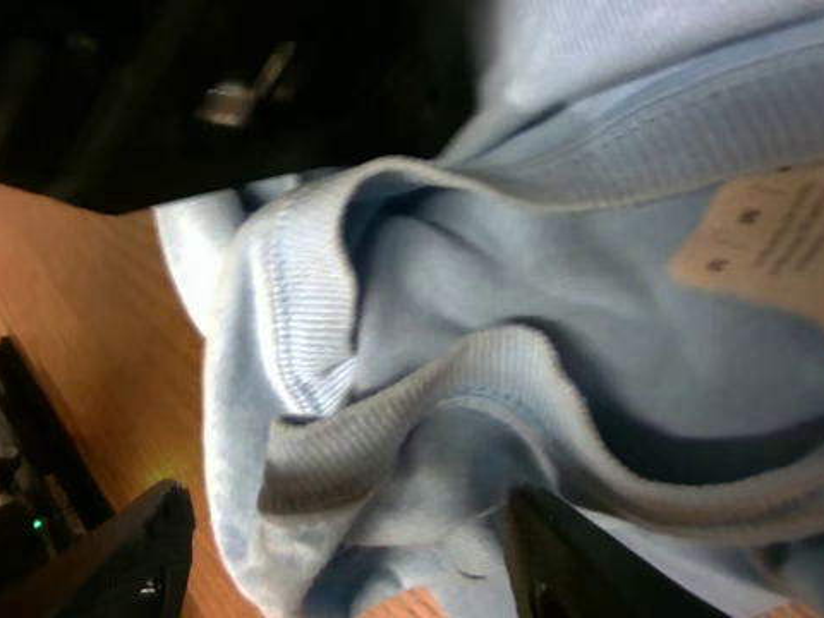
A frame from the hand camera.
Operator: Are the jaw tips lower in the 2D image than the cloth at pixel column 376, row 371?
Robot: Yes.
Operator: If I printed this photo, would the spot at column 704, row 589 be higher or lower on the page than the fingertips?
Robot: Lower.
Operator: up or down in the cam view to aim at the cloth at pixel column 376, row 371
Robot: Up.
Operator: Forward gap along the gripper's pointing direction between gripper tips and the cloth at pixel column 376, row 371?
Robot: 23 millimeters.
